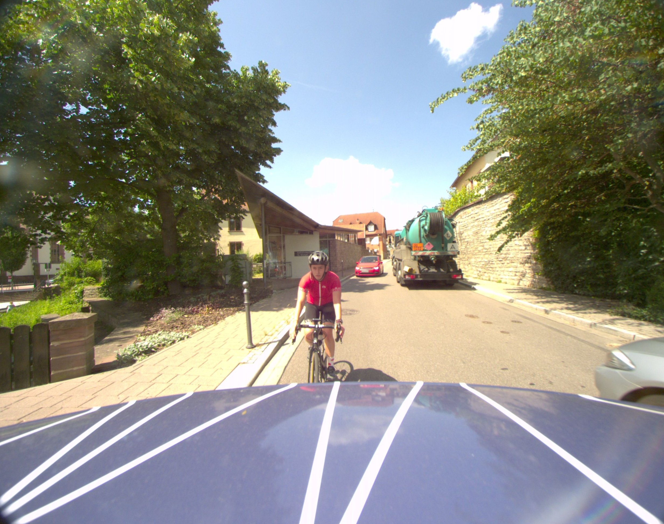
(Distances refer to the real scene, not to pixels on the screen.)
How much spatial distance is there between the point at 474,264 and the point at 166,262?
1444cm

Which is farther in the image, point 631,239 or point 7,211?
point 7,211

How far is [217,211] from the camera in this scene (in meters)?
13.2

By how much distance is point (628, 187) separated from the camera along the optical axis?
5.05 metres

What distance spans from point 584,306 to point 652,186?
3124 millimetres

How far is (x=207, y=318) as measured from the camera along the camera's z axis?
640cm

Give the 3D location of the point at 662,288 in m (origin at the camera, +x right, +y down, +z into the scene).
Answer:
(6.41, 0.52, 4.60)

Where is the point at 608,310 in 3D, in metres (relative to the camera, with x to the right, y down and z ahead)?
(6.83, 1.19, 5.89)

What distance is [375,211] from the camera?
195ft

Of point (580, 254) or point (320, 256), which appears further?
point (320, 256)

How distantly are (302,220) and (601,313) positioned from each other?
12178 mm

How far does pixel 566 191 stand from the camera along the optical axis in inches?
265

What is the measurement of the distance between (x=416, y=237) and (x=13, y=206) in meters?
13.5

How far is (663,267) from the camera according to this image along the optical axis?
4777 mm

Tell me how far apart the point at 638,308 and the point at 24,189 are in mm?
17228

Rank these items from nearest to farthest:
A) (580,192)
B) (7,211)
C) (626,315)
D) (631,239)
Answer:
(626,315)
(631,239)
(580,192)
(7,211)

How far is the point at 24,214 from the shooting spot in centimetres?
961

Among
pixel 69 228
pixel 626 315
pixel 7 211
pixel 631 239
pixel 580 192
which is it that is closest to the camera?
pixel 626 315

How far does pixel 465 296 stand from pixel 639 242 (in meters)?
4.46

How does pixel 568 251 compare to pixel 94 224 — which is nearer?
pixel 568 251

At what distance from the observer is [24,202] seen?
951 cm

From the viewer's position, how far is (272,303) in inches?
318

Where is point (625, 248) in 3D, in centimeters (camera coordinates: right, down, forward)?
(707, -34, 573)
